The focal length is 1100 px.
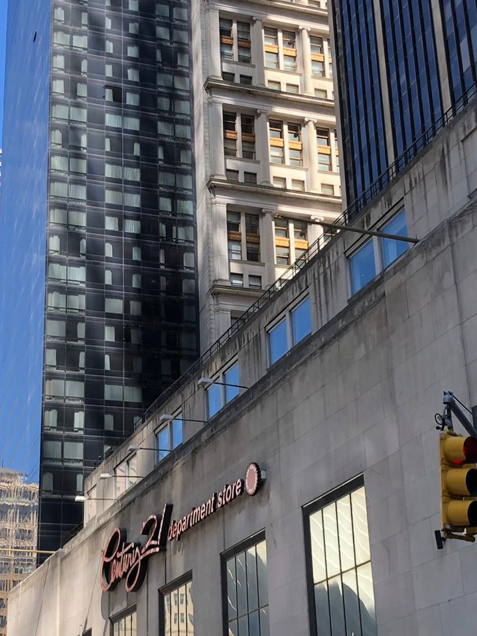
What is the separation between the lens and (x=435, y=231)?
105 feet

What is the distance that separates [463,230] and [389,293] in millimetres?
3858

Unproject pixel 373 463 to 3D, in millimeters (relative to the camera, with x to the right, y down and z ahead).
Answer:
(4096, 4412, 33214)

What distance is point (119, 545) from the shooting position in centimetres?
5550

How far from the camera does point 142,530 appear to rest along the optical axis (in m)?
52.0

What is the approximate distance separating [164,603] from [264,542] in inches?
445

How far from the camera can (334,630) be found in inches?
1374

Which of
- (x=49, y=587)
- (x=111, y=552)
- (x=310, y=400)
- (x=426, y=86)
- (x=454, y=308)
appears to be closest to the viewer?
(x=454, y=308)

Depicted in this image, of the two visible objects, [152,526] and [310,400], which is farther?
[152,526]

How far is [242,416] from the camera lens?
142 ft

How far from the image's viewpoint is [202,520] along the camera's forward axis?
149 ft

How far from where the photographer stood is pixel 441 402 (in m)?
30.4

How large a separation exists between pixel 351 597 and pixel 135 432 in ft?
93.9

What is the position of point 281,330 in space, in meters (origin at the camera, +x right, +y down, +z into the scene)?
(1.74, 0.53, 44.53)

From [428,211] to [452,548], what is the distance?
11.1m

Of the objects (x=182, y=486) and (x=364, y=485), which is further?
(x=182, y=486)

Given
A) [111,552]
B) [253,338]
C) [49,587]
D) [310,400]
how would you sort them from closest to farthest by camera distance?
[310,400] < [253,338] < [111,552] < [49,587]

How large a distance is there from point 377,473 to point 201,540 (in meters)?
14.7

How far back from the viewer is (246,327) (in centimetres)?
4757

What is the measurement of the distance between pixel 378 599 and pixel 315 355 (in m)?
9.30

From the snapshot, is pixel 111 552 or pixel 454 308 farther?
pixel 111 552

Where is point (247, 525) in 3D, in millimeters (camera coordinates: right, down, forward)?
(349, 7889, 41495)

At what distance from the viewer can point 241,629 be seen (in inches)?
1638
